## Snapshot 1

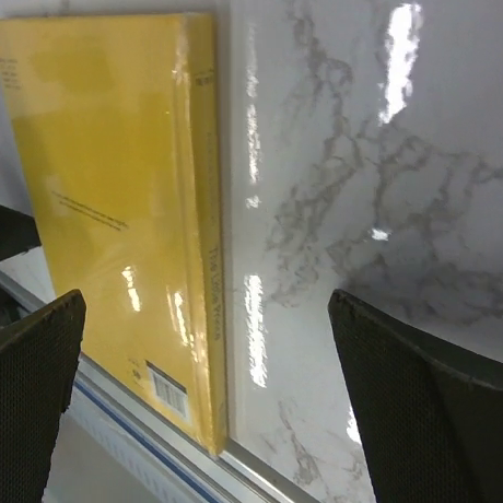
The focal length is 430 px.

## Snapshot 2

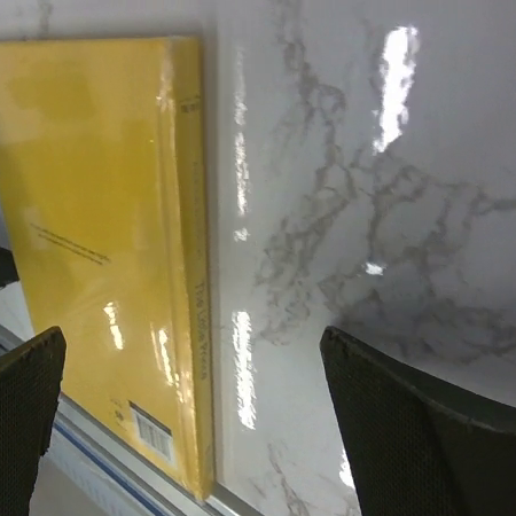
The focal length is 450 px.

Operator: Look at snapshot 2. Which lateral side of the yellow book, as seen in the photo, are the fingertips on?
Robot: right
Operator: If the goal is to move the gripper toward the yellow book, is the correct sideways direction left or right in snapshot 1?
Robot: left
